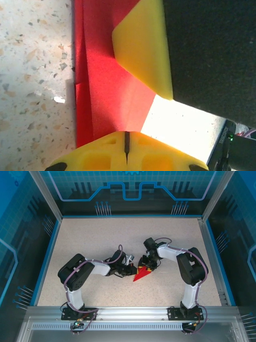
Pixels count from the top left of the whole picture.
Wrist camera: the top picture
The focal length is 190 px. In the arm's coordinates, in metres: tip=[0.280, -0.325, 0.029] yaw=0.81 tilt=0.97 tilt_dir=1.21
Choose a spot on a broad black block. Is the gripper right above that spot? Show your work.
Broad black block: pixel (224, 41)
Spot straight below the gripper: (102, 132)
Gap right in the image ≈ -0.011 m, after correcting for the viewing angle (in raw pixels, the point is right of the landing spot)
Gap up in the image ≈ 0.048 m
Image right, in the arm's axes = (cos(yaw), sin(yaw)) = (cos(0.81), sin(0.81)) = (0.689, 0.724)
Image up, in the arm's axes = (-sin(yaw), cos(yaw)) = (-0.724, 0.689)
Move = gap right × image right + gap up × image up = -0.011 × (0.689, 0.724) + 0.048 × (-0.724, 0.689) = (-0.042, 0.025) m
Target = tip + move = (0.280, -0.325) + (-0.042, 0.025) = (0.238, -0.300) m
Distance to move = √((-0.042)² + 0.025²) = 0.049 m
Lined up (within 0.02 m)? 0.049 ≥ 0.02, so no
